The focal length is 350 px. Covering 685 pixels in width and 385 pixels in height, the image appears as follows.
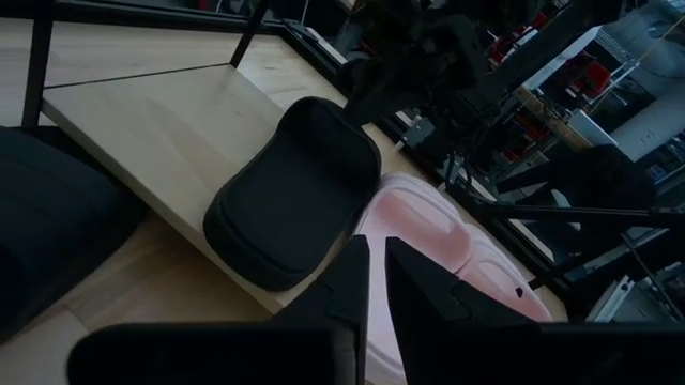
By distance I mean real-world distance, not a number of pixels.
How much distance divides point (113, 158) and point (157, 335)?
0.719 feet

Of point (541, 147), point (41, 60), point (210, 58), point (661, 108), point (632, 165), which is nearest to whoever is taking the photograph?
point (41, 60)

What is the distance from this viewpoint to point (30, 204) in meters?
0.156

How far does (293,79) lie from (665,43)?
4.260 meters

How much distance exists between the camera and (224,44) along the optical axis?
1.686 feet

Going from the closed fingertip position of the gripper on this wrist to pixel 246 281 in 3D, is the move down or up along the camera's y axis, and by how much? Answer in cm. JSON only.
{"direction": "down", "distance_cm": 3.1}

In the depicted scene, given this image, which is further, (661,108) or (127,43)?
(661,108)

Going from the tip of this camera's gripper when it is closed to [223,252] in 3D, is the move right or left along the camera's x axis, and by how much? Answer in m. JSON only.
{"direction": "left", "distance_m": 0.080}

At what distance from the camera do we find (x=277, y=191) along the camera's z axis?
237mm

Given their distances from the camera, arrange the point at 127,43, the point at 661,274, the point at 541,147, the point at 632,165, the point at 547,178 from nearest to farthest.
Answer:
the point at 127,43
the point at 661,274
the point at 632,165
the point at 547,178
the point at 541,147

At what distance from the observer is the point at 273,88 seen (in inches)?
20.39

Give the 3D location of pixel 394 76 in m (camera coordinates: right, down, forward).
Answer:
(0.045, -0.109, 0.316)

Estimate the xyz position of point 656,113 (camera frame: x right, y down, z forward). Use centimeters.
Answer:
(314.0, -83.1, 345.6)

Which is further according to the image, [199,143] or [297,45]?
[297,45]

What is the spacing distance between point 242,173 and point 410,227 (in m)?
0.170

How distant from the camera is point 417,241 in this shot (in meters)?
0.327

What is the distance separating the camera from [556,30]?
1.676ft

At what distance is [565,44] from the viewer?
1.711 feet

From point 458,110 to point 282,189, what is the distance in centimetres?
41.6

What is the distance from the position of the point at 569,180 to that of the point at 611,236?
1508 mm

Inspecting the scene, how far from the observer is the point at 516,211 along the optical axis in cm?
60.0

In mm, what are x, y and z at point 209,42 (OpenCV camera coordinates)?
(-193, -219, 490)

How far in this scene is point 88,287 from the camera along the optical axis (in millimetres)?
205

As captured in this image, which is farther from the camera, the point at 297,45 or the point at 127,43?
the point at 297,45

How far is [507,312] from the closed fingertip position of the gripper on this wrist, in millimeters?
52

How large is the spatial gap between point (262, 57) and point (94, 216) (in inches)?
17.82

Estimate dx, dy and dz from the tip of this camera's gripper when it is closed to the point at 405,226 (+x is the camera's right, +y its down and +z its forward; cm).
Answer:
(4.6, 0.9, 21.8)
